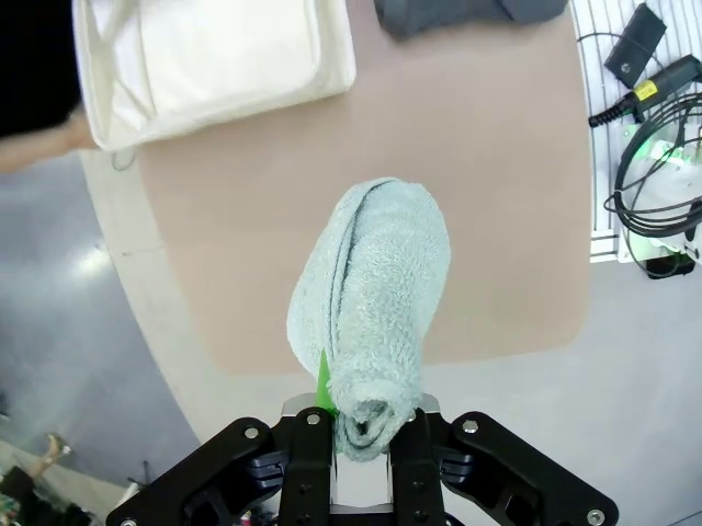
Depth to the point at x=407, y=310, please. In centimeters, please. No need to be exact.
14
From where this photo was taken, how far away is the point at x=455, y=450, in centimeters? No need to be exact.
10
Compared to the point at x=283, y=116, how much farther from the lens is the point at x=632, y=282, in centimeters? No need to be exact.
82
depth of the point at x=612, y=227
In centimeters, please. No need to be exact.
57
Tell me how far into the scene the point at x=637, y=346 sits, measured from the camera. In centimeters, please. No need to be exact.
137
Distance of the point at x=607, y=55 from the lens, in centimeters? No need to be exact.
47
Any idea how far the point at x=637, y=346 is from the point at x=612, y=227, in centimeters? No need to be exact.
120
